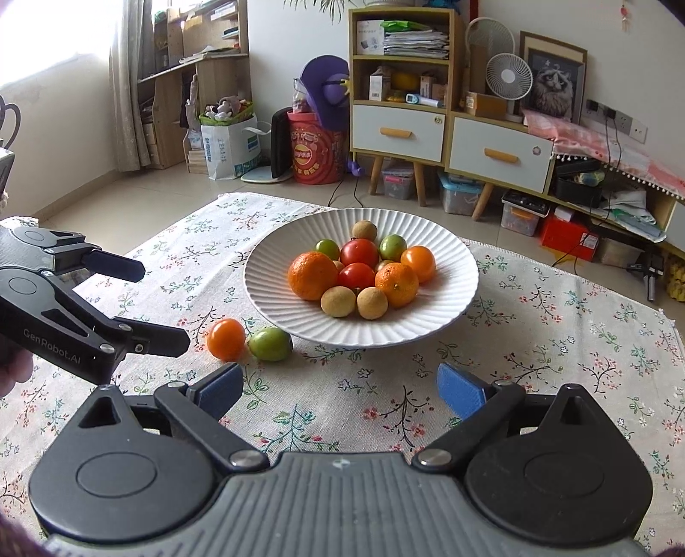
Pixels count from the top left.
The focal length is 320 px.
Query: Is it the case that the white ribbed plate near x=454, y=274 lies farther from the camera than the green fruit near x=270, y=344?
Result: yes
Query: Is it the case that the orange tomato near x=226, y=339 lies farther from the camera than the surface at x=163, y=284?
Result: no
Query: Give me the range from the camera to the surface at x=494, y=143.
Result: 89.4 cm
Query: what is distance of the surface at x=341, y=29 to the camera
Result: 101.7 cm
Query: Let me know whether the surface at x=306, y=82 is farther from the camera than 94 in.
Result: no
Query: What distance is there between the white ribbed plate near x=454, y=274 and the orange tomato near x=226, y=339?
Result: 20.0 cm
